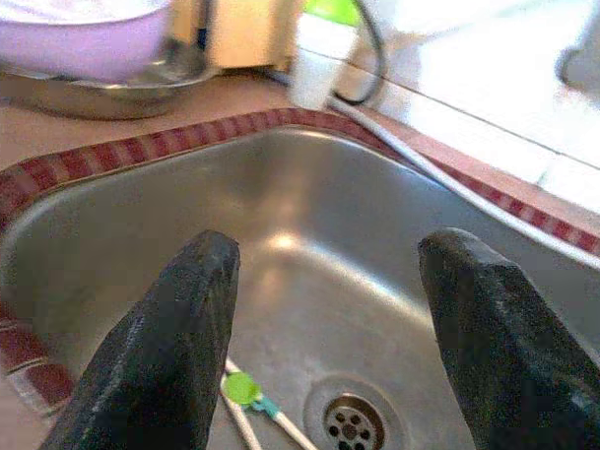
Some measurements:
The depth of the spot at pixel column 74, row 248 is 0.225 m.
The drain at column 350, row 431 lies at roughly 0.316 m from the camera.
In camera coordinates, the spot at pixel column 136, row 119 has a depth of 0.272 m.
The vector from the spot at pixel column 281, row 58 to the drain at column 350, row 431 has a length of 0.374 m.
